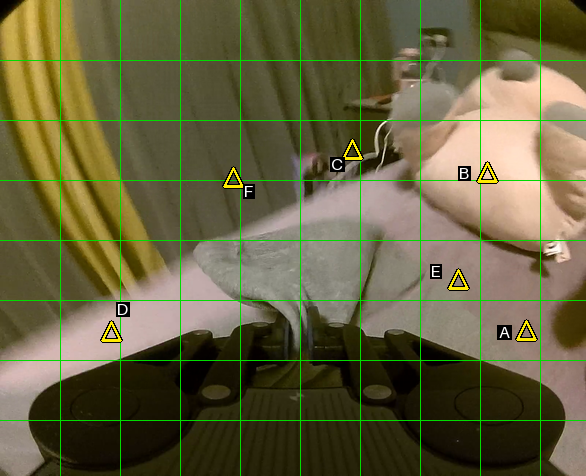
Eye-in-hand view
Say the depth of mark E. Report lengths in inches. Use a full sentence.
From the lens, mark E is about 9.1 inches away.
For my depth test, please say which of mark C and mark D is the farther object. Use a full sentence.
Of mark C and mark D, the camera is farther from mark C.
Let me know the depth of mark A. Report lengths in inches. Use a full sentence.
The estimated depth of mark A from the camera is 6.6 inches.
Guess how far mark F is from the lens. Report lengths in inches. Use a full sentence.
From the lens, mark F is about 38.7 inches away.
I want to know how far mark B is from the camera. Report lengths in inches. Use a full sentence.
Mark B sits 9.1 inches from the camera.
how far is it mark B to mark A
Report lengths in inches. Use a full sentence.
Going straight from mark B to mark A covers 6.5 inches.
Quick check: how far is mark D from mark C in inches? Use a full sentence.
The distance from mark D to mark C is 43.7 inches.
